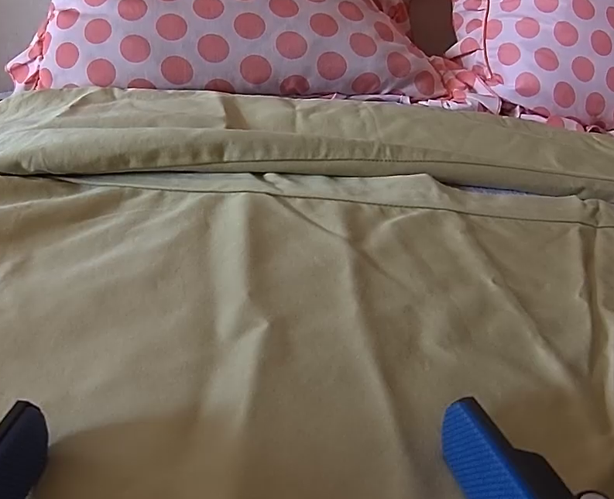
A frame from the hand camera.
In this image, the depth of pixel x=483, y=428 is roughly 9.6cm.
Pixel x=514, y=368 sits 14.1cm from the camera.
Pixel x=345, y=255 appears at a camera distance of 19.2cm.
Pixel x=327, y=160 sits 25.8cm from the camera.
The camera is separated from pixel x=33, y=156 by 22.8cm.
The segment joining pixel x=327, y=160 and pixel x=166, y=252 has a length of 11.1cm.
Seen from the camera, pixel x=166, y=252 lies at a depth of 18.6cm.
